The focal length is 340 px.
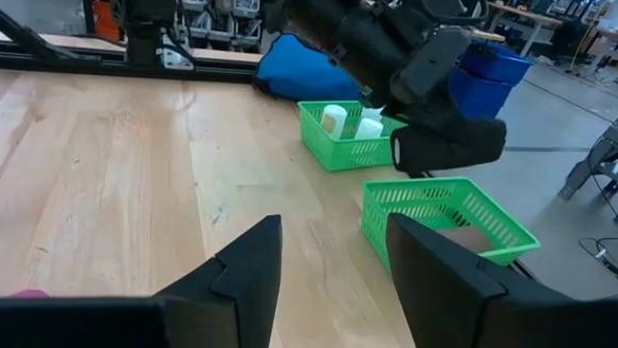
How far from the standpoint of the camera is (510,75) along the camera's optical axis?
2903 mm

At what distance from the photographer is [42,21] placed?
242.4 centimetres

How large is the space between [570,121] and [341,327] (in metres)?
4.543

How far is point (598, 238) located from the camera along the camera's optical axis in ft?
6.597

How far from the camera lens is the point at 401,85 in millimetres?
241

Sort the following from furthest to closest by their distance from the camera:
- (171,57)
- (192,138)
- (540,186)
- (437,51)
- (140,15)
(540,186), (171,57), (140,15), (192,138), (437,51)

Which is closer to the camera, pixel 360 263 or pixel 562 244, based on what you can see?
pixel 360 263

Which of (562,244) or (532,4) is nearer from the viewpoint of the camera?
(562,244)

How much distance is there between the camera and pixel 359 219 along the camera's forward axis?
1.320 feet

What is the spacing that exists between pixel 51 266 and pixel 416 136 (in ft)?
1.072

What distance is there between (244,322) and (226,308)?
1.2cm

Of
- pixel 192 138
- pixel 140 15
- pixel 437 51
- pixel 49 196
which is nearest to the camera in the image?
pixel 437 51

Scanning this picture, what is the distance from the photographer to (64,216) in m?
0.314

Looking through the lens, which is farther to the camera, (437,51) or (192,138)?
(192,138)

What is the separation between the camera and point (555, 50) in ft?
16.295

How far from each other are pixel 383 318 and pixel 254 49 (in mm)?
2159

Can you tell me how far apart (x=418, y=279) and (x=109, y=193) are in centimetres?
35.6

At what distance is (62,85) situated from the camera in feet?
1.670

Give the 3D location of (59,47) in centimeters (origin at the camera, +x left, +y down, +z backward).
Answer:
(41.6, -21.2, -55.0)

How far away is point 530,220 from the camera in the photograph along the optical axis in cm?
201.3

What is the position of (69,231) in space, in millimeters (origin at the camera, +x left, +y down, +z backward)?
(217, 52, -302)

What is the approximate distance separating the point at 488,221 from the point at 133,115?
480 millimetres

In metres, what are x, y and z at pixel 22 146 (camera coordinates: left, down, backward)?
(0.328, -0.031, -0.379)
